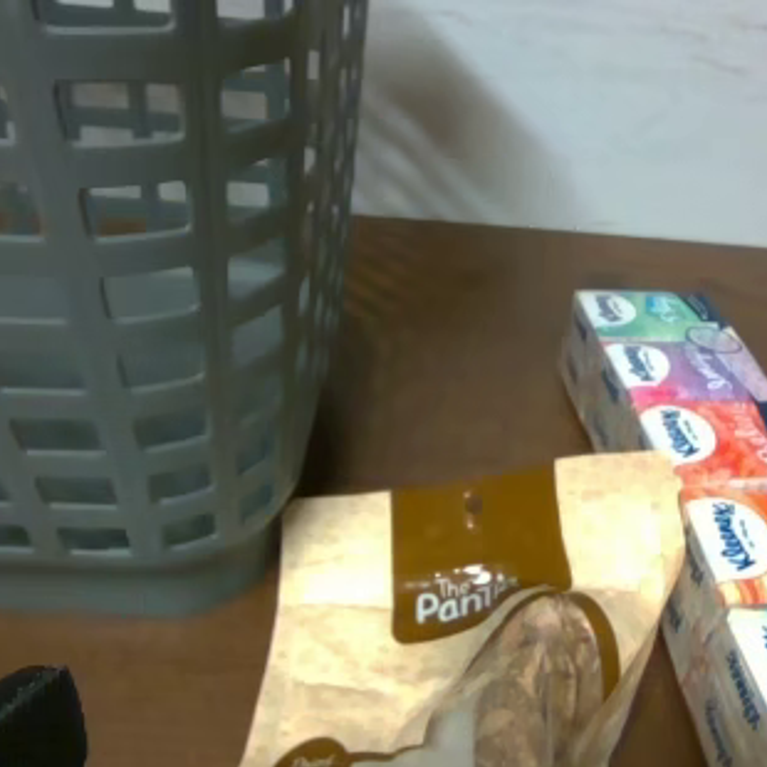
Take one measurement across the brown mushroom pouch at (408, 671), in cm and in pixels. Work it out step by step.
Actual span ≈ 12.9 cm
Edges: (268, 671), (642, 671)
Span in pixels = 642 - 268 = 374 px
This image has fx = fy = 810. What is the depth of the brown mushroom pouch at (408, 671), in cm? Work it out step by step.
Depth = focal length × actual span / span in pixels = 810 × 12.9 / 374 = 27.9 cm
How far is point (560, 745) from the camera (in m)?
0.23
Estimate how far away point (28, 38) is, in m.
0.15
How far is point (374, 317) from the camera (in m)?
0.49
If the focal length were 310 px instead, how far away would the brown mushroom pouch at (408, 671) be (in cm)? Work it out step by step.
Depth = focal length × actual span / span in pixels = 310 × 12.9 / 374 = 10.7 cm
